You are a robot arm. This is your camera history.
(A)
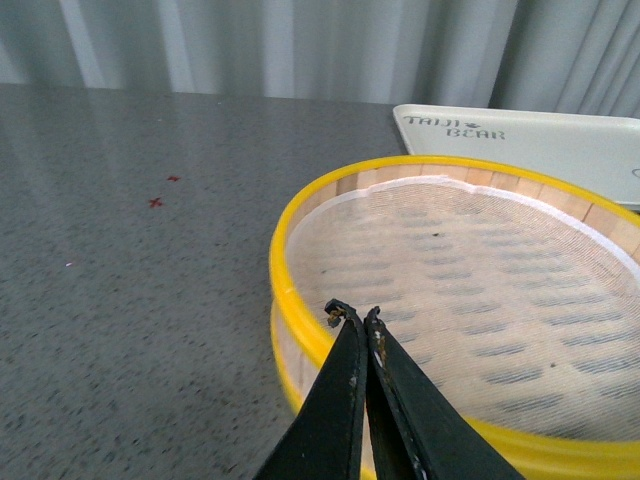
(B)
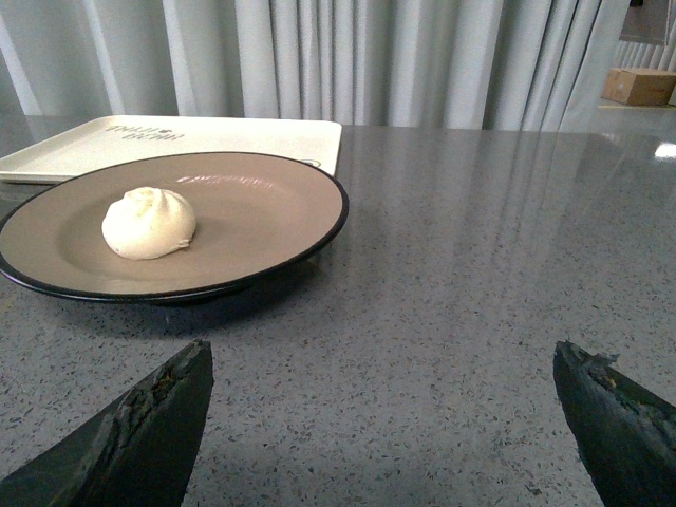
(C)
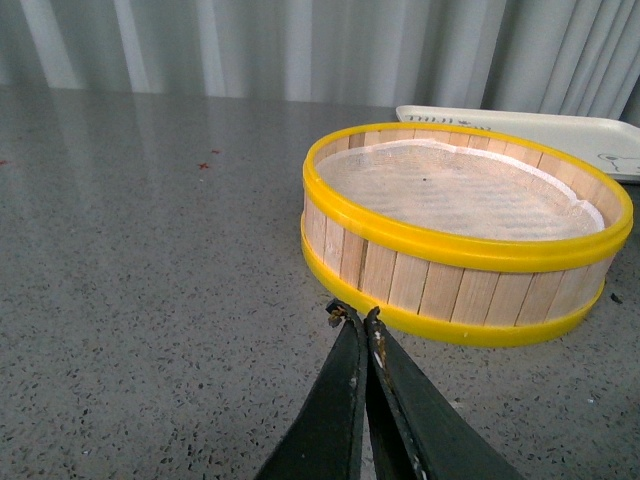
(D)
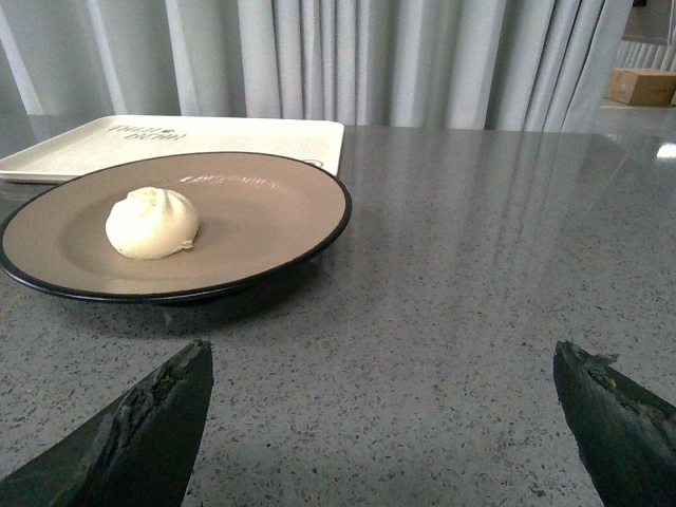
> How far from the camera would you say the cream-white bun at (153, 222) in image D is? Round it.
about 10 inches
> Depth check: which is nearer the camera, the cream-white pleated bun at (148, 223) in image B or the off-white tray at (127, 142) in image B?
the cream-white pleated bun
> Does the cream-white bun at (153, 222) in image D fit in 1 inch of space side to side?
no
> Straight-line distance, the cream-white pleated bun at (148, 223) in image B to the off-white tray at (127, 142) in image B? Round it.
about 16 inches
